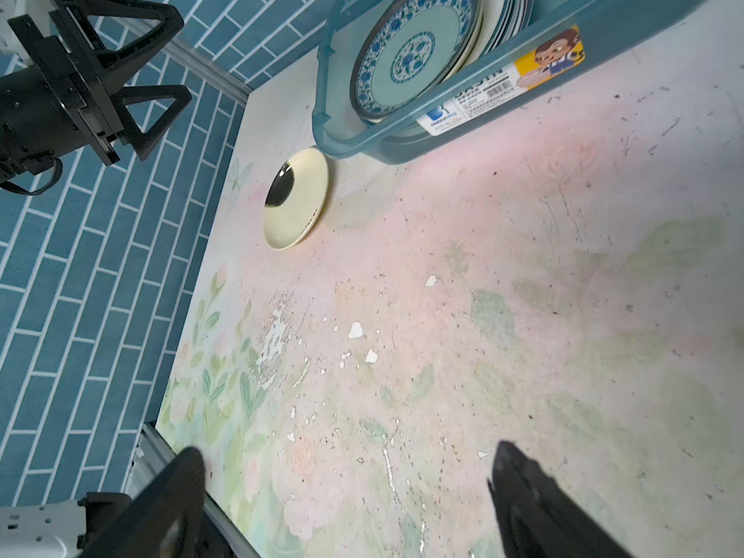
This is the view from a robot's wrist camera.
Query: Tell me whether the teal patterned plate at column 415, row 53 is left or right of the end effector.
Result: Right.
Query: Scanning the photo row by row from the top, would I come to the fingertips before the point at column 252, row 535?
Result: Yes.
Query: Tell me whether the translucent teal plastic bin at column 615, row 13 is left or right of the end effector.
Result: Right.
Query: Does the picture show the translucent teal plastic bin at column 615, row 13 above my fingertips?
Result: Yes.
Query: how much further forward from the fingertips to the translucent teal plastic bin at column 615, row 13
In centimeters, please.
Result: 20.9 centimeters.
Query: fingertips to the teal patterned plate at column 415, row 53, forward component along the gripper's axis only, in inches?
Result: 14.0 inches.
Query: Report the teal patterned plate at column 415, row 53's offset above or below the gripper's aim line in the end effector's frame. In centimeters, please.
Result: 10.4 centimeters up.
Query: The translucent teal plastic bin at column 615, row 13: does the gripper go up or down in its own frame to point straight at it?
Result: Up.
